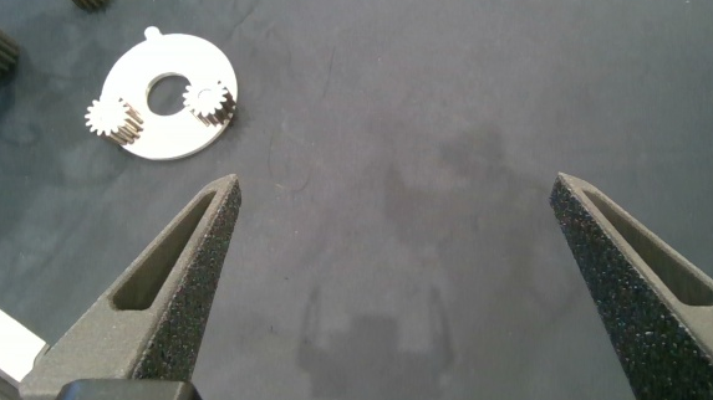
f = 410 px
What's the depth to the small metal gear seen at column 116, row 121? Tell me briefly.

Somewhere near 14.8 inches.

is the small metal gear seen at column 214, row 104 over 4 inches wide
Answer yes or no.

no

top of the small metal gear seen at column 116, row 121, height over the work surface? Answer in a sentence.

It reaches 1.4 inches.

